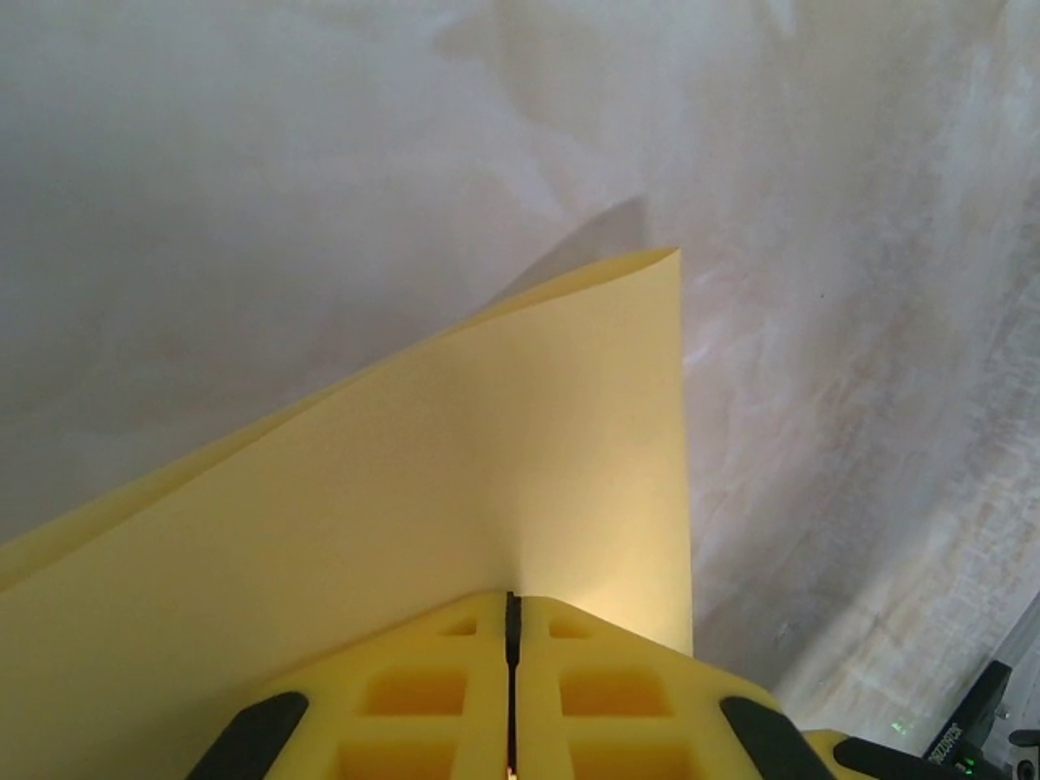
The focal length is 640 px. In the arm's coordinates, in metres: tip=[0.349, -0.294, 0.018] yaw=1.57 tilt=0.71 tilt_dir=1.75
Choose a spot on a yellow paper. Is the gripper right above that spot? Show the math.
Yellow paper: pixel (507, 454)
Where the gripper would land: (505, 621)
Offset right in the image ≈ -0.002 m
Offset up in the image ≈ 0.029 m
Image right, in the arm's axes = (cos(yaw), sin(yaw)) = (cos(1.57), sin(1.57)) = (0.001, 1.000)
Image up, in the arm's axes = (-sin(yaw), cos(yaw)) = (-1.000, 0.001)
Move = offset right × image right + offset up × image up = -0.002 × (0.001, 1.000) + 0.029 × (-1.000, 0.001) = (-0.029, -0.002) m
Target = tip + move = (0.349, -0.294) + (-0.029, -0.002) = (0.320, -0.296) m
Distance to move = √((-0.029)² + (-0.002)²) = 0.029 m
Lined up (within 0.02 m)? 0.029 ≥ 0.02, so no
